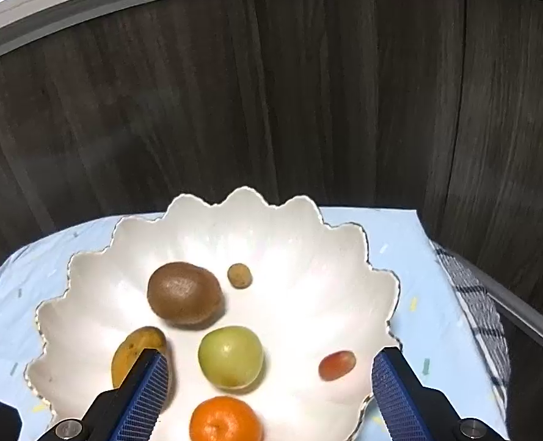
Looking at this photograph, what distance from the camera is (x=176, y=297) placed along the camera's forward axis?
292mm

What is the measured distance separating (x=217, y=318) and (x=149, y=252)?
95mm

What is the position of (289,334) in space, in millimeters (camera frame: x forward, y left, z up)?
(301, -15, -94)

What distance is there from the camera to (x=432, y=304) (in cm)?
30.3

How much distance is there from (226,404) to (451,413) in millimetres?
170

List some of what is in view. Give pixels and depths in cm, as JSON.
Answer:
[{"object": "small brown longan", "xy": [240, 275], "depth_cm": 34.0}, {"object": "white scalloped plate", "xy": [313, 274], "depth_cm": 32.7}, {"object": "tangerine", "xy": [226, 430], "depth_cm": 20.2}, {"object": "checked towel", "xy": [478, 316], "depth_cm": 29.1}]

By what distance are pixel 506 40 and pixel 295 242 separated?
0.887 ft

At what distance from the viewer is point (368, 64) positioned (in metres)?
0.413

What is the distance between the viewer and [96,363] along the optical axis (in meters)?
0.277

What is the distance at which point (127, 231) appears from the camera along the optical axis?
346mm

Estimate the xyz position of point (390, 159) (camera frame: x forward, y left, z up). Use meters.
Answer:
(0.454, -0.149, 0.079)

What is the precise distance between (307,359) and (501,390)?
160mm

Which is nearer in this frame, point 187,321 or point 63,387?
point 63,387

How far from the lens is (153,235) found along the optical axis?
0.356 meters

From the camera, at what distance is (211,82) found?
58.6 centimetres

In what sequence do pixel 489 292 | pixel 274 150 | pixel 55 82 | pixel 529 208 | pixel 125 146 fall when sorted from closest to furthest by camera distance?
pixel 529 208 < pixel 489 292 < pixel 55 82 < pixel 125 146 < pixel 274 150

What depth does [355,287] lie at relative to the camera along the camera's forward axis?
0.286m

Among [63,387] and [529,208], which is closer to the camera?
[63,387]
